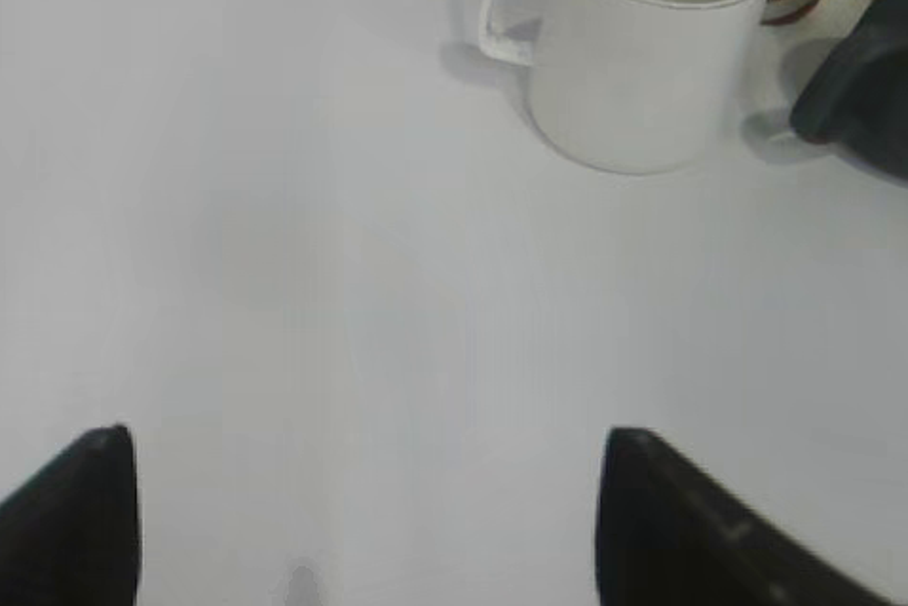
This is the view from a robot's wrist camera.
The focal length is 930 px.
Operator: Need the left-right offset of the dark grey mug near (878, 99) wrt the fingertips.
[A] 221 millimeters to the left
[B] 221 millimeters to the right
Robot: B
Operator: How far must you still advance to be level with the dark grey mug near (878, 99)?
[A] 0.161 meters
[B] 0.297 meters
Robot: B
